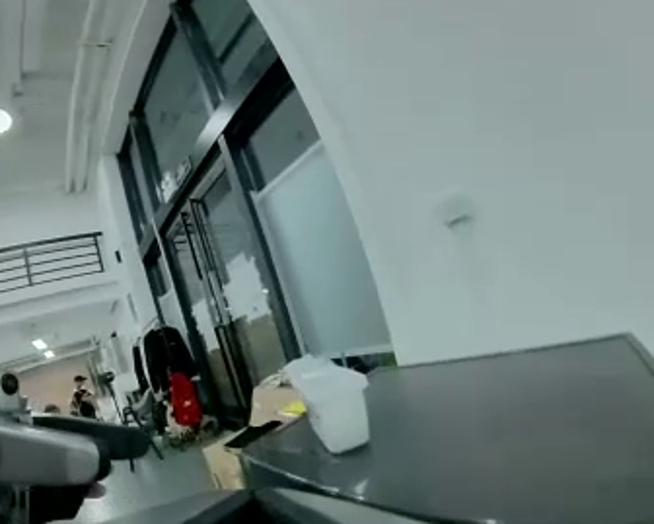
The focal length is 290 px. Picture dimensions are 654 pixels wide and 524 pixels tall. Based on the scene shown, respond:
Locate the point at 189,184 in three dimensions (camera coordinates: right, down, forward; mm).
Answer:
(-1266, -802, 2663)

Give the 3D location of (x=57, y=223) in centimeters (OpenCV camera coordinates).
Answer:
(-467.1, -102.6, 398.5)

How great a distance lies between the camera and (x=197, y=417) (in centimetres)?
258.8

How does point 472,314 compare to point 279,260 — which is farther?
point 279,260

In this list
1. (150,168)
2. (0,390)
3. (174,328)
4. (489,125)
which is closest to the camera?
(0,390)

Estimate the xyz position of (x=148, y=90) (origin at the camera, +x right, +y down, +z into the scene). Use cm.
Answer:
(-220.6, -247.5, 342.7)

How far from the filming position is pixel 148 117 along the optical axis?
11.466 ft

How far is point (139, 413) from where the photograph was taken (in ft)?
7.773

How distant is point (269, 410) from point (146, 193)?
3244mm

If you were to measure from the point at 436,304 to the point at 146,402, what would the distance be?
3077 millimetres

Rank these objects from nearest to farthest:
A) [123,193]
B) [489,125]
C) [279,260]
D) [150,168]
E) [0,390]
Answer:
1. [0,390]
2. [489,125]
3. [279,260]
4. [150,168]
5. [123,193]

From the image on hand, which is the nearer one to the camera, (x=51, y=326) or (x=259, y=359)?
(x=259, y=359)

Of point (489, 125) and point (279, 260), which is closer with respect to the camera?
point (489, 125)

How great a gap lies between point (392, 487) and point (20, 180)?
22.052 ft

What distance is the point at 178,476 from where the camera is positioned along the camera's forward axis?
6.033 feet

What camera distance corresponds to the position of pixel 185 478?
1782 mm

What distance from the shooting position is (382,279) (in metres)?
1.210

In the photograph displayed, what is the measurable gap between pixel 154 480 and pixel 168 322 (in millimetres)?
2159

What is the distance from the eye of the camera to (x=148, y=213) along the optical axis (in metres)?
3.493

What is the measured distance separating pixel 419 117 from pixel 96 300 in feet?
16.882

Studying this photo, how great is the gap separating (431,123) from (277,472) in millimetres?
1125

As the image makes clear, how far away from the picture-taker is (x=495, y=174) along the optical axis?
928 millimetres

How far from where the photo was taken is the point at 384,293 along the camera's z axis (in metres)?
1.204
